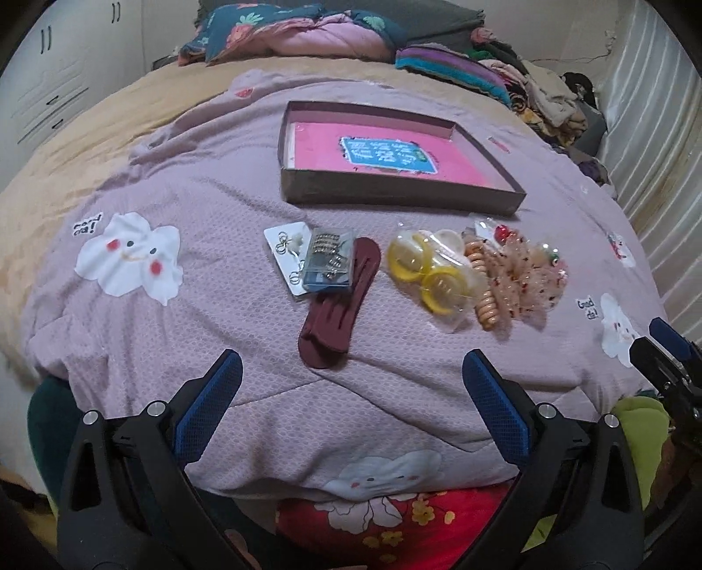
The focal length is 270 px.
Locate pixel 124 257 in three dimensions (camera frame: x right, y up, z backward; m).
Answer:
(-0.214, 0.021, -0.189)

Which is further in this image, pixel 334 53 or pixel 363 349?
pixel 334 53

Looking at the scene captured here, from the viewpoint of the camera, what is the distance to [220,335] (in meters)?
0.170

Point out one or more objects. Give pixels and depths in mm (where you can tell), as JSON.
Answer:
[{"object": "clear bag", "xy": [428, 272]}, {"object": "maroon hair clip", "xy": [338, 307], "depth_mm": 182}, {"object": "pink floor", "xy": [314, 150], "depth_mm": 323}, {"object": "sheer dotted scrunchie", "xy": [527, 281], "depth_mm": 206}, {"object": "beige spiral hair tie", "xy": [485, 298]}]

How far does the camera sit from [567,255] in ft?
0.939

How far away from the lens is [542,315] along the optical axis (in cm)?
21.8

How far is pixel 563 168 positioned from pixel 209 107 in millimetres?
846

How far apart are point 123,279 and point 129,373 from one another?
86 mm

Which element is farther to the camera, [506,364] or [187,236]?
[187,236]

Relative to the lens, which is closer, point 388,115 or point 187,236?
point 187,236

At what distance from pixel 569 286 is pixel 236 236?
0.371 m

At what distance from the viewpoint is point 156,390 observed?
0.470 ft

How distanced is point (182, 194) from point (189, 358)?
18.3 centimetres

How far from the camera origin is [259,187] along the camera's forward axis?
26.1 centimetres

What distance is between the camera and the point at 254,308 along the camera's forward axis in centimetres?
18.5

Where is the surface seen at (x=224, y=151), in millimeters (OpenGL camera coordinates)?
(-170, 173, -307)

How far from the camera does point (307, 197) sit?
25.7 cm

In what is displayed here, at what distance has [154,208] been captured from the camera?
0.228 meters
